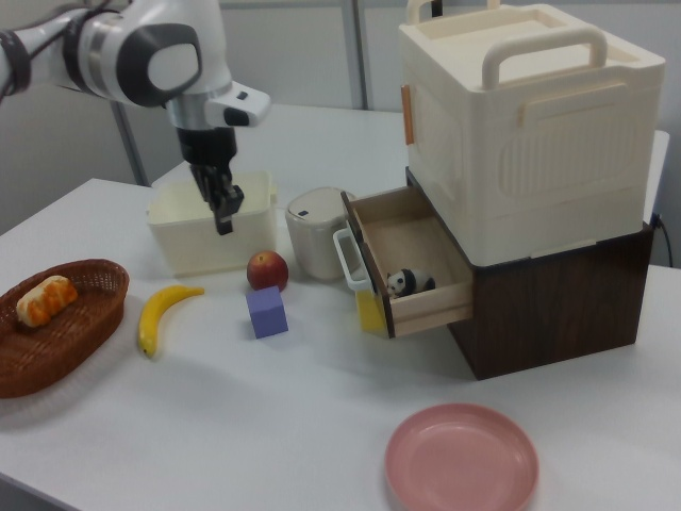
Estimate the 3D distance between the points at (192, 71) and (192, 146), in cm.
12.2
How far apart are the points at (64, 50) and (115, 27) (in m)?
0.07
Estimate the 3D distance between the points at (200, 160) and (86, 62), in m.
0.19
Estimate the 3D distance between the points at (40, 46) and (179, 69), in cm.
15.4
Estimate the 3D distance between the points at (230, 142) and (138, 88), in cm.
17.2
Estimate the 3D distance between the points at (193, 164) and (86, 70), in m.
0.18
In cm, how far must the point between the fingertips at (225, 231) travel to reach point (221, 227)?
1.8
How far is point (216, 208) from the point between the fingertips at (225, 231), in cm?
5.6
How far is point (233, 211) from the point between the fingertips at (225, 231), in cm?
5.8
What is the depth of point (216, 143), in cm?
83.9
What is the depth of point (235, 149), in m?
0.87
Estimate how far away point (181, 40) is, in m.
0.71
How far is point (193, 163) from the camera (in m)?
0.85
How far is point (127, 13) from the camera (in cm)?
70.7
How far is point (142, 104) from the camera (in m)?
0.72
